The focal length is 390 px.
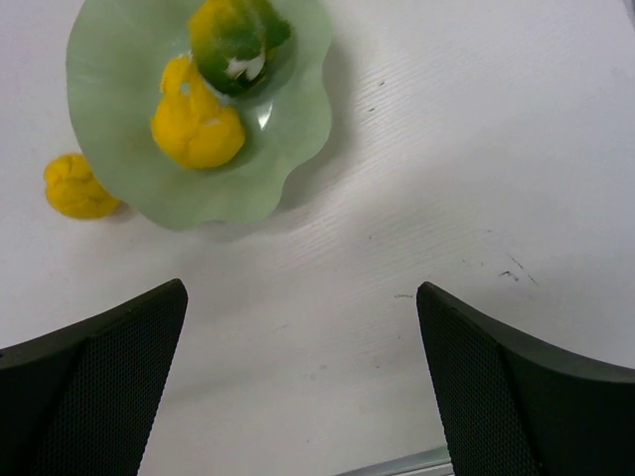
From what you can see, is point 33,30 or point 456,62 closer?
point 456,62

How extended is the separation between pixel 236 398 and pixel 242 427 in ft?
0.10

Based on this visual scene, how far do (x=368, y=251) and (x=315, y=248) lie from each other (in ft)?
0.16

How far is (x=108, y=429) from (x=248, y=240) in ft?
0.88

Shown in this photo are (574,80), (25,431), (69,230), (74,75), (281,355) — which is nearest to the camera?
(25,431)

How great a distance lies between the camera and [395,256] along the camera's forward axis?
0.33m

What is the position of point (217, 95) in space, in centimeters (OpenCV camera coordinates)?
(-8.0, -11.4, 31.2)

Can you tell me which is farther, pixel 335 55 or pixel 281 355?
pixel 281 355

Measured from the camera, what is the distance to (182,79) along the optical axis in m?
0.28

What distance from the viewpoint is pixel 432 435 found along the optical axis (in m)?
0.35

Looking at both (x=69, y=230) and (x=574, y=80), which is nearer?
(x=574, y=80)

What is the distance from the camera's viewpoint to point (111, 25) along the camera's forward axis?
310mm

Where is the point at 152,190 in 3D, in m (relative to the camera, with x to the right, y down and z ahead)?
(-0.133, -0.038, 0.313)

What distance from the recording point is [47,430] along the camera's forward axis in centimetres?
7.4

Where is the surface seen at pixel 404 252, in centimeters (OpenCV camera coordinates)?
(7.4, 1.3, 33.0)

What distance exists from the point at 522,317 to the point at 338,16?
286 mm

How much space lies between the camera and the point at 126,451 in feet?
0.34

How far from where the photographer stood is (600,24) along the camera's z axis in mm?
277

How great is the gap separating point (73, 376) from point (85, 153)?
0.28 meters

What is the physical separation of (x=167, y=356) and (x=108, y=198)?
0.884 ft

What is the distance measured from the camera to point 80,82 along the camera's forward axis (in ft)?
1.02

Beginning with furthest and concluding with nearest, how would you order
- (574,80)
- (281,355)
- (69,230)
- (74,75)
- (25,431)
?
(69,230) → (281,355) → (74,75) → (574,80) → (25,431)

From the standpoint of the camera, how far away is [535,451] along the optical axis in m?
0.07
